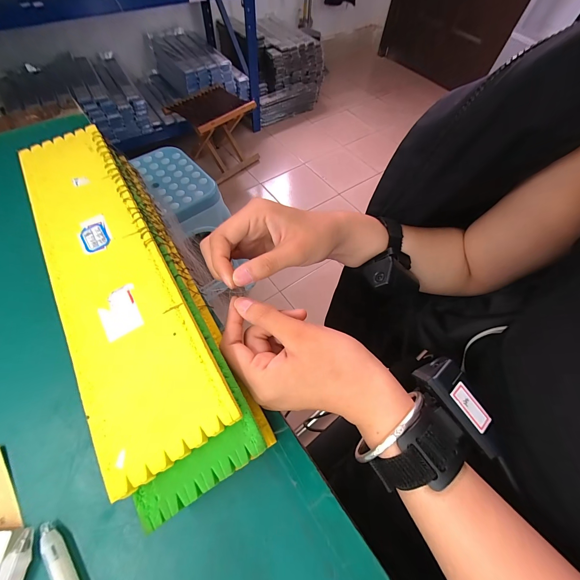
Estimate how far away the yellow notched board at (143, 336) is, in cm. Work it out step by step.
Opposite edges: (68, 132), (176, 460)
Actual size ≈ 28.2 cm
Size in pixels = sqrt((176 - 68)^2 + (460 - 132)^2) = 345 px
Focal length ≈ 270 px
Depth = focal length * actual size / size in pixels = 270 * 28.2 / 345 = 22.1 cm
